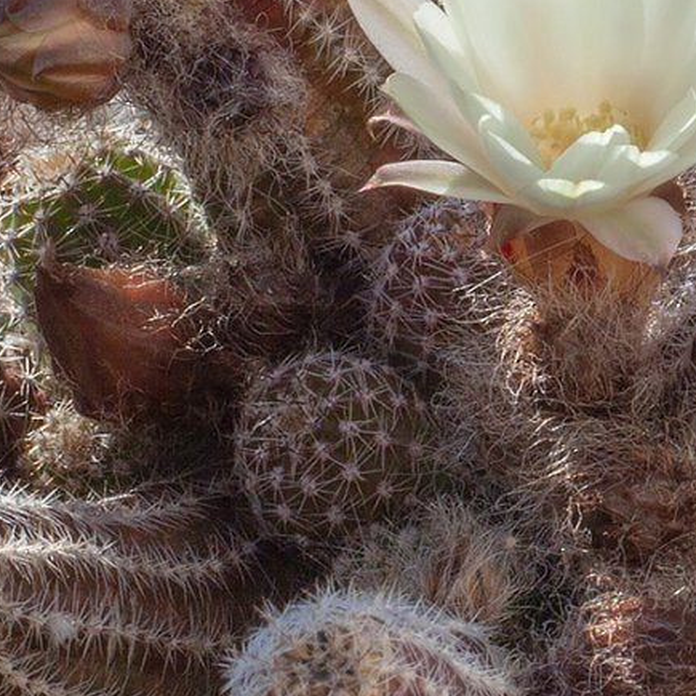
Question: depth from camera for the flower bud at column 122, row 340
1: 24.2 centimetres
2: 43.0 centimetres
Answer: 1

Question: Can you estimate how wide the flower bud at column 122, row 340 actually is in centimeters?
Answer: 1.4 centimetres.

